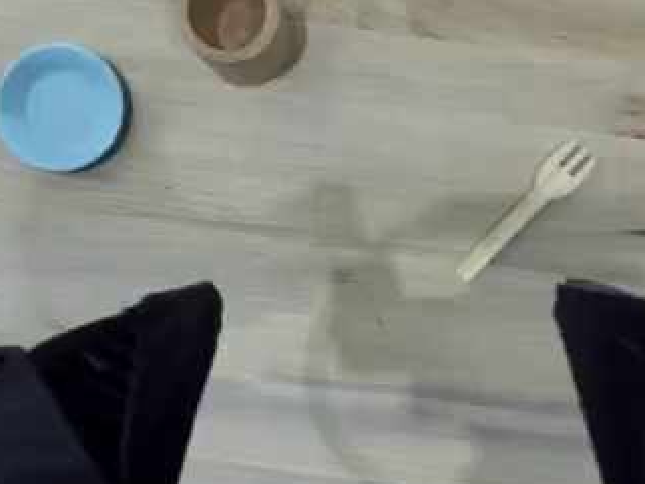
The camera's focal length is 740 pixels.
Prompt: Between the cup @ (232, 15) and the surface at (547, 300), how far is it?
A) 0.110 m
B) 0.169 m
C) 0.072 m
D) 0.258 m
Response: D) 0.258 m

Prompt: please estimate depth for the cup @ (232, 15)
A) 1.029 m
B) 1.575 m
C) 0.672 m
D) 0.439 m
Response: D) 0.439 m

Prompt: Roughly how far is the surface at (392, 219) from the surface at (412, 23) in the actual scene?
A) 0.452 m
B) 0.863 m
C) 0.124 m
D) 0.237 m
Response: C) 0.124 m

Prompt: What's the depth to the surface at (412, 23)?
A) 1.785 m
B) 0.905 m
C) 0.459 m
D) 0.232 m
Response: C) 0.459 m

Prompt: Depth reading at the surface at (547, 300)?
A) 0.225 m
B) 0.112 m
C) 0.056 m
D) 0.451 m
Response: D) 0.451 m

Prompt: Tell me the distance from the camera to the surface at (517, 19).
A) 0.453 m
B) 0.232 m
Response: A) 0.453 m

